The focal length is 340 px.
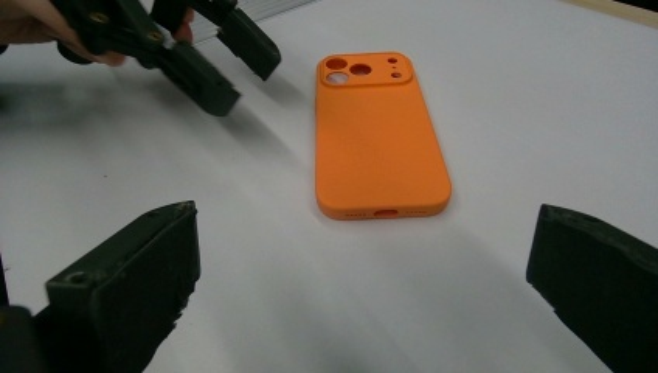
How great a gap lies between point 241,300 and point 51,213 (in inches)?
5.47

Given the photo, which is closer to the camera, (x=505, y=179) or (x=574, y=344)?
(x=574, y=344)

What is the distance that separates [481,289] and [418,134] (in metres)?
0.097

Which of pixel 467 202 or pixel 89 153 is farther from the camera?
pixel 89 153

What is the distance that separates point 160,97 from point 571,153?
300 millimetres

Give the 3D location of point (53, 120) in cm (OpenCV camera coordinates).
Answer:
(-21.8, -5.2, 26.6)

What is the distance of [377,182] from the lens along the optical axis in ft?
0.613

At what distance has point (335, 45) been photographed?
0.309 meters

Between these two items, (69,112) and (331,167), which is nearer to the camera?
(331,167)

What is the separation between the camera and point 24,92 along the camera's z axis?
29.5 cm

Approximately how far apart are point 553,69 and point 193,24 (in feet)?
1.117

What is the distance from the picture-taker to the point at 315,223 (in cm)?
18.6

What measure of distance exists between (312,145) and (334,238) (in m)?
0.073

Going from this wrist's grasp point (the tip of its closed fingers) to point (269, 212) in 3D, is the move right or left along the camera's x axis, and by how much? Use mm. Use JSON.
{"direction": "left", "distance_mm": 43}

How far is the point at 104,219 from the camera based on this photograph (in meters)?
0.197

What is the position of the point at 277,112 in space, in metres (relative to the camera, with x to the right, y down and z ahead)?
(-0.038, -0.055, 0.251)

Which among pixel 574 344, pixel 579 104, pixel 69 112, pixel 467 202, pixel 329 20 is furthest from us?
pixel 329 20

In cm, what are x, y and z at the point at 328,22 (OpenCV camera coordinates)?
(0.0, -16.6, 34.1)

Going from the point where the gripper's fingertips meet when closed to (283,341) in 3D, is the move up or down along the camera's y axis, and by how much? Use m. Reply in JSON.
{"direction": "down", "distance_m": 0.061}

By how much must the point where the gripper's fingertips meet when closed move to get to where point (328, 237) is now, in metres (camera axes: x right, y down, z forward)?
(-0.009, 0.020, 0.068)

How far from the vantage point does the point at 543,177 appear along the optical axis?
0.196 meters

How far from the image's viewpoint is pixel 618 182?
0.624ft

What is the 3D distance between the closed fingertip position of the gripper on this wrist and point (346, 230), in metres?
0.071

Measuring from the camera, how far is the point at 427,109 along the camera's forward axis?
0.226 metres

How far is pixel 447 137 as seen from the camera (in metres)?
0.223

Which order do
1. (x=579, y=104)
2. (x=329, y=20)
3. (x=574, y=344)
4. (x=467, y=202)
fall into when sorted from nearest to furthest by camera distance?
(x=574, y=344), (x=467, y=202), (x=579, y=104), (x=329, y=20)

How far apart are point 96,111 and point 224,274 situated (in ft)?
0.645
